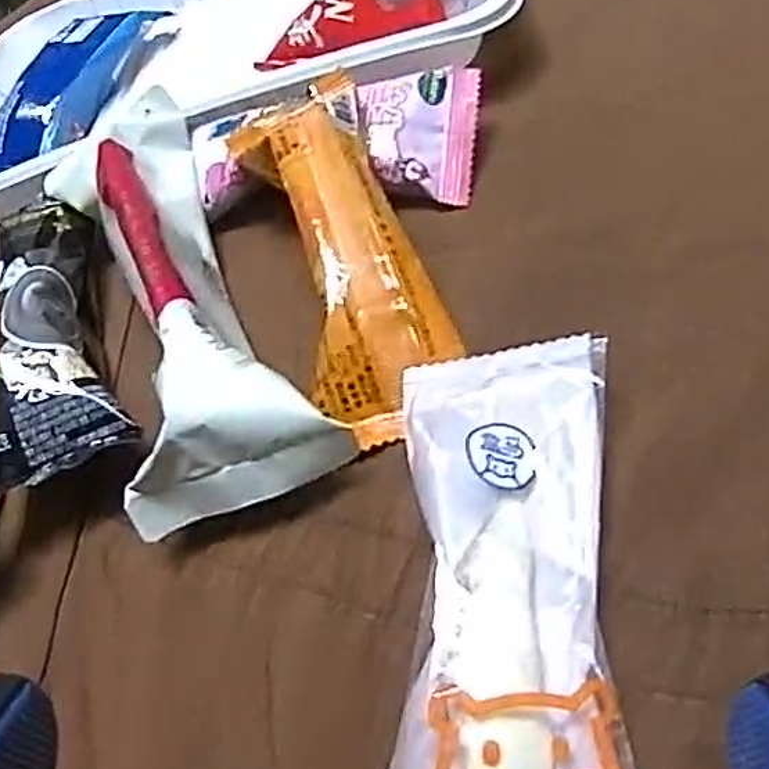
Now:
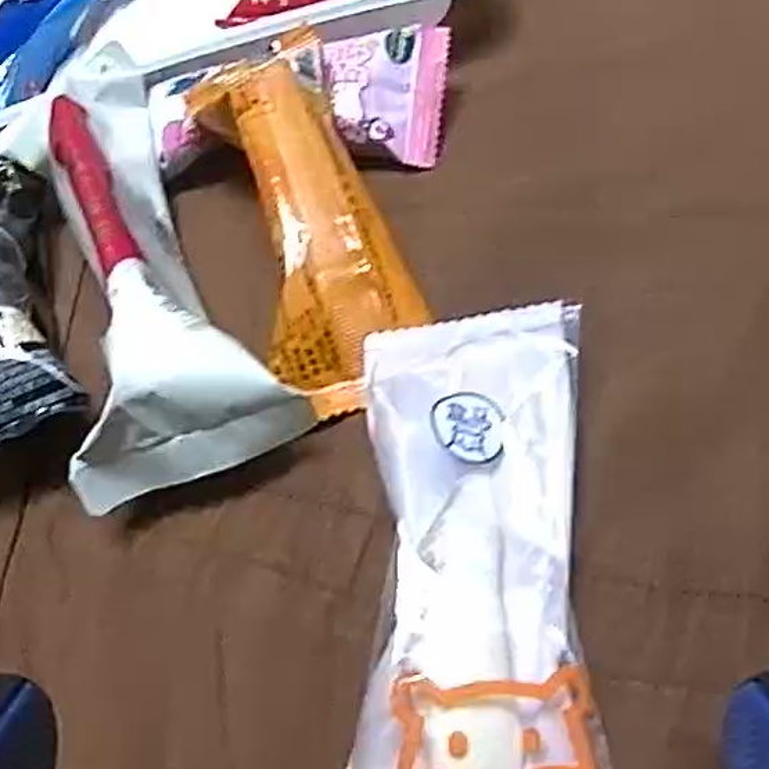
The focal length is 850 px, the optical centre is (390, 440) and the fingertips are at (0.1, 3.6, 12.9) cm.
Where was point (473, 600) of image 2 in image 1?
[506, 618]
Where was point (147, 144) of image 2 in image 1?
[191, 186]
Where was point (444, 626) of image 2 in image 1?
[478, 643]
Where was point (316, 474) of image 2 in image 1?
[358, 502]
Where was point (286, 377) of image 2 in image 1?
[329, 410]
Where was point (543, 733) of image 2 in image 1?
[572, 742]
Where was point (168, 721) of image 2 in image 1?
[218, 734]
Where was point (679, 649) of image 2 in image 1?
[700, 663]
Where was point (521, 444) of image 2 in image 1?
[551, 470]
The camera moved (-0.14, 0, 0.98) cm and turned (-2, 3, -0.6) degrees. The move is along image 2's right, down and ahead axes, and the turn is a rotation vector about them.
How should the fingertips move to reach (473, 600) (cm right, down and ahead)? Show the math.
Match in image 1: (506, 618)
Lens distortion: too large to triangulate
Depth by eye ≈ 13.6 cm
Right of the camera = (x − centre x) × depth / focal length = (473 − 390) × 13.6 / 850 = 1.3 cm
Down from the camera = (y − centre y) × depth / focal length = (600 − 440) × 13.6 / 850 = 2.6 cm
Offset = (right, down, depth) − fingertips = (1.3, 2.6, 13.6) − (0.1, 3.6, 12.9) = (1.2, -1.0, 0.7) cm
Would closing now pinch that exact spot? maybe
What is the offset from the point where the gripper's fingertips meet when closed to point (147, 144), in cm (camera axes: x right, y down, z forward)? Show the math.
Match in image 1: (191, 186)
Lens distortion: too large to triangulate
Depth by eye ≈ 23.3 cm
Right of the camera ≈ -7.2 cm
Down from the camera ≈ -8.7 cm
Offset = (right, down, depth) − fingertips = (-7.2, -8.7, 23.3) − (0.1, 3.6, 12.9) = (-7.3, -12.3, 10.4) cm
Would closing now pinch that exact spot? no
